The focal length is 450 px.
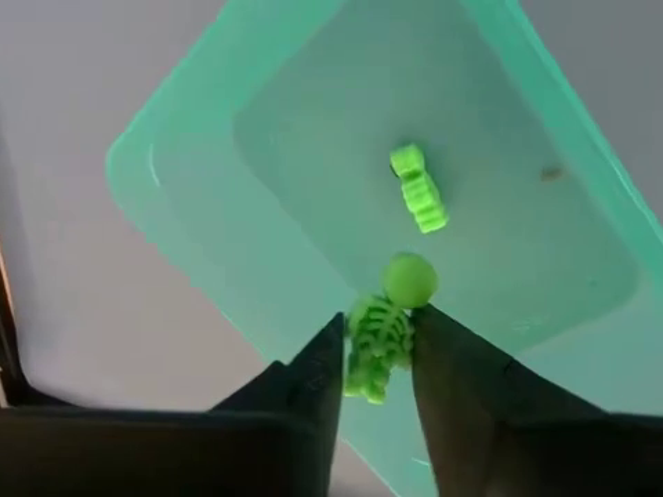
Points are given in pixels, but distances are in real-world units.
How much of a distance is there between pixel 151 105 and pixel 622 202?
7.99 inches

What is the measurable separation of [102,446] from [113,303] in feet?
0.86

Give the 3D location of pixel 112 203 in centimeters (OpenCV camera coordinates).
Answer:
(-11.7, -2.4, 23.6)

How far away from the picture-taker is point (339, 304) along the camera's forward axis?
8.83 inches

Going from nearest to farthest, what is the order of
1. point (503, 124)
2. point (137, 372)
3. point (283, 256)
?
1. point (503, 124)
2. point (283, 256)
3. point (137, 372)

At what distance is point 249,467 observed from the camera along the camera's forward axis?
3.5 cm

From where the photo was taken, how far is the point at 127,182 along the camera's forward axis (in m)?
0.23

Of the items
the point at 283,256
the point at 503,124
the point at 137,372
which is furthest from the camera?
the point at 137,372

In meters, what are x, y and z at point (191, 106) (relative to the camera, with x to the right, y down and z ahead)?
(-0.063, -0.063, 0.199)

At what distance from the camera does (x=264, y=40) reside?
17.8cm

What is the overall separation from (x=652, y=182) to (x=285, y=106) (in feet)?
0.47

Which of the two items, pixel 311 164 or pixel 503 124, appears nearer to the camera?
pixel 503 124

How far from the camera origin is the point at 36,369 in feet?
1.05

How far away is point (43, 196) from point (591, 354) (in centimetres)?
29.3

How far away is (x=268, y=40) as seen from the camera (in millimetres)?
176

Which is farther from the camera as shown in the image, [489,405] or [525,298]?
[525,298]

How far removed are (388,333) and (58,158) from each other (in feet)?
0.70

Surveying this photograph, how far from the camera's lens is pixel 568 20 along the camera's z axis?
0.15 m

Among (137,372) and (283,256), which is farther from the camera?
(137,372)

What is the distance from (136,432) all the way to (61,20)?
0.746 feet

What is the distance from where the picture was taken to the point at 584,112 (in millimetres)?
161

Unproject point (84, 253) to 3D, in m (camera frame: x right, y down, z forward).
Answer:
(-0.144, 0.003, 0.258)

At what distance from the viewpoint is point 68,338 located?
0.972ft
